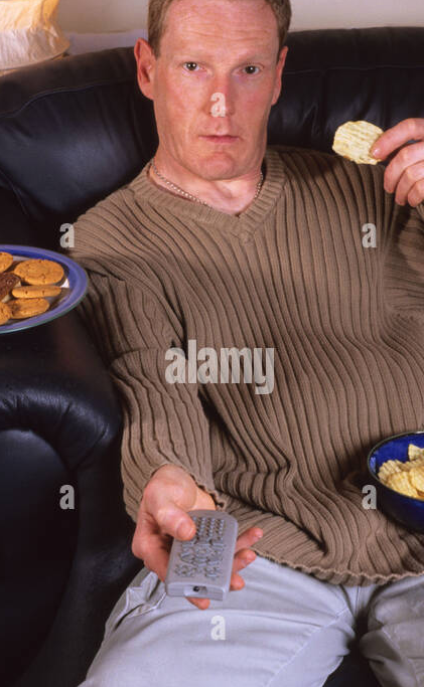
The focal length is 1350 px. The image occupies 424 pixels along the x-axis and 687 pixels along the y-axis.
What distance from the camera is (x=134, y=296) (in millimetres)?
1784

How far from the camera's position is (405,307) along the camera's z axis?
1914mm

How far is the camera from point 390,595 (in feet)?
5.25

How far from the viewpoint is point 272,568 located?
5.21 ft

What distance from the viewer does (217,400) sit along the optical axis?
1742 mm

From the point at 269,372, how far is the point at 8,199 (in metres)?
0.49

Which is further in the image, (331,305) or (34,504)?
(331,305)

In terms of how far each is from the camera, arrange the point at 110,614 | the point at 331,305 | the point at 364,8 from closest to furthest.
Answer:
the point at 110,614
the point at 331,305
the point at 364,8

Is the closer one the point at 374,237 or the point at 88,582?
the point at 88,582

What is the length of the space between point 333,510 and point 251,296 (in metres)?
0.35

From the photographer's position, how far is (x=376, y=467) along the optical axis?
1653 millimetres

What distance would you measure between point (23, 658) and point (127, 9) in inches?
60.3

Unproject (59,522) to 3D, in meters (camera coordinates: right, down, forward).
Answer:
(-0.18, 0.21, 1.60)

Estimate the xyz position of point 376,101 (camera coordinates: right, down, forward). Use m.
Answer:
(0.26, -0.38, 2.13)

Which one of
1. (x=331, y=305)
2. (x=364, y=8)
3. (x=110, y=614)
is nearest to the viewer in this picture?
(x=110, y=614)

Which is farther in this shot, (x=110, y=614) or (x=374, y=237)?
(x=374, y=237)

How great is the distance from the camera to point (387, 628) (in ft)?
5.14

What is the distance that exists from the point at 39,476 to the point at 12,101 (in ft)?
2.23

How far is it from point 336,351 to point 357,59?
1.94 ft

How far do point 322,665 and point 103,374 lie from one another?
427 millimetres

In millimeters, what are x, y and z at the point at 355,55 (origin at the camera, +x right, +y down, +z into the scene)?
(227, -455, 2164)

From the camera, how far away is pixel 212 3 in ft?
5.89

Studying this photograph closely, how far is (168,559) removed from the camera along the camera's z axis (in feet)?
4.80
